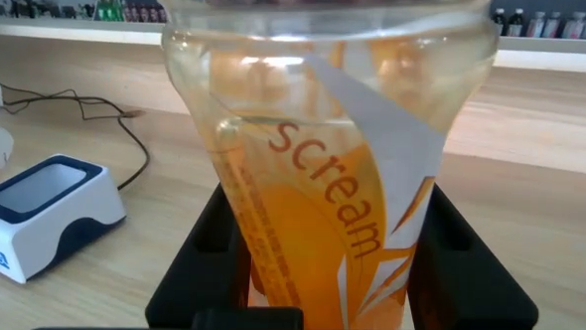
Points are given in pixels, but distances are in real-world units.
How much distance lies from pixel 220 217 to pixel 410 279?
0.180ft

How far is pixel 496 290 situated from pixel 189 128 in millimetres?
605

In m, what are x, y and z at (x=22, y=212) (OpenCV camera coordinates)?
(-0.245, 0.043, 0.296)

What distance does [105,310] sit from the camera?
26.8 centimetres

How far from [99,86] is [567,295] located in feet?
2.860

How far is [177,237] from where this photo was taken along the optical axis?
1.143 ft

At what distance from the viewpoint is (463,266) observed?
0.072 metres

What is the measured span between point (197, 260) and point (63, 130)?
2.234 ft

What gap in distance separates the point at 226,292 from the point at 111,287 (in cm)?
27.8

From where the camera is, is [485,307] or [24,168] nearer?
[485,307]

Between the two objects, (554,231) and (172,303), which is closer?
(172,303)

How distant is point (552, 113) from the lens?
43.3 centimetres

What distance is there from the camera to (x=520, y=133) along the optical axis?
0.462 meters

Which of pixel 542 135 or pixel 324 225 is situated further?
pixel 542 135

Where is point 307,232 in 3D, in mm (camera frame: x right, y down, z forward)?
(3, 15, 71)

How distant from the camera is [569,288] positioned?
28.5 centimetres

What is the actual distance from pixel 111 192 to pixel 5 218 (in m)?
0.086

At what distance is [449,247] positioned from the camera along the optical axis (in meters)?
0.081

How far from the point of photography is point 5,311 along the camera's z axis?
0.269 metres

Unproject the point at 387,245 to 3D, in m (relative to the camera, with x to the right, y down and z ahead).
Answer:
(0.021, 0.018, 0.074)

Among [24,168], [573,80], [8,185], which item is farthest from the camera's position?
[24,168]

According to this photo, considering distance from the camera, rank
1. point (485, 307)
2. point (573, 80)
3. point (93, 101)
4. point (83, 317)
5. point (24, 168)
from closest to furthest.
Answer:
point (485, 307) → point (83, 317) → point (573, 80) → point (24, 168) → point (93, 101)

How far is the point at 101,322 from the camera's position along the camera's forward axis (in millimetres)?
259
